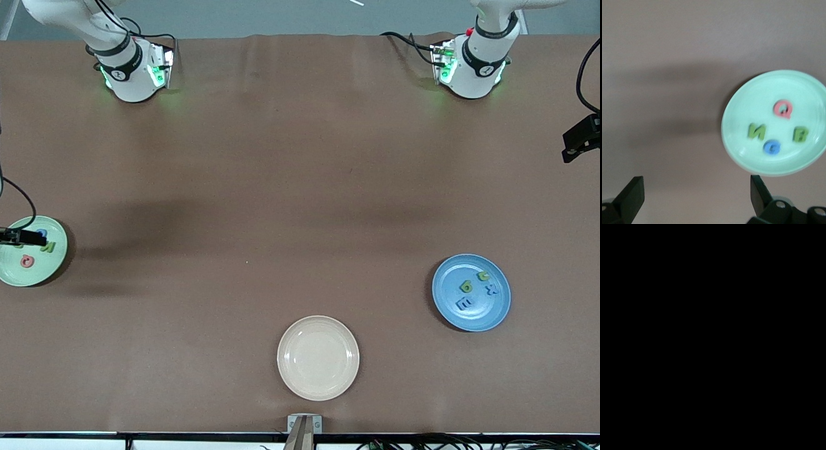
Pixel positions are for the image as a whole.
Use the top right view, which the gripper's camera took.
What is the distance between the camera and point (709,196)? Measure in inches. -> 15.9 in
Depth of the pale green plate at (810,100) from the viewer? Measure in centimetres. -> 33.1 cm
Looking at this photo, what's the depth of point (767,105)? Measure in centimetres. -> 33.7 cm
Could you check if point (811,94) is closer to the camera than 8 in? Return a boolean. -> False
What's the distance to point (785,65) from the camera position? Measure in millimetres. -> 318 mm
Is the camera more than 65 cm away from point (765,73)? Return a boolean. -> False
